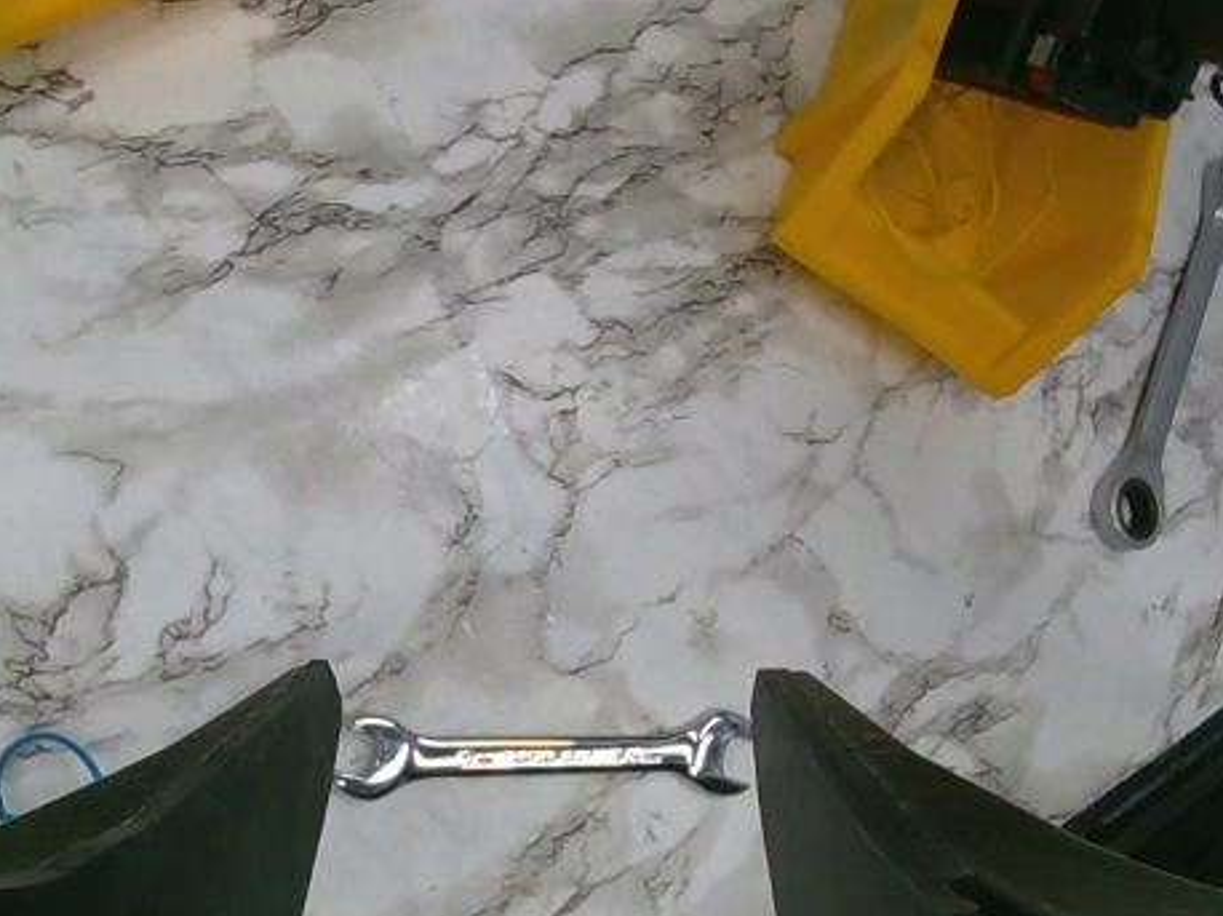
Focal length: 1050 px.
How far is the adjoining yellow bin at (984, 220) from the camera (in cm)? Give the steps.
Real span ≈ 14.5 cm
Opposite edges: (842, 34), (1096, 319)
Span in the image = √((1096 − 842)² + (319 − 34)²) = 382 px
Distance from the camera = focal length × real span ÷ span in the image = 1050 × 14.5 ÷ 382 = 39.9 cm
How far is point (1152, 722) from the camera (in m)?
0.477
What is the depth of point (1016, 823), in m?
0.090
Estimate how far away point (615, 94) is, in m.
0.367
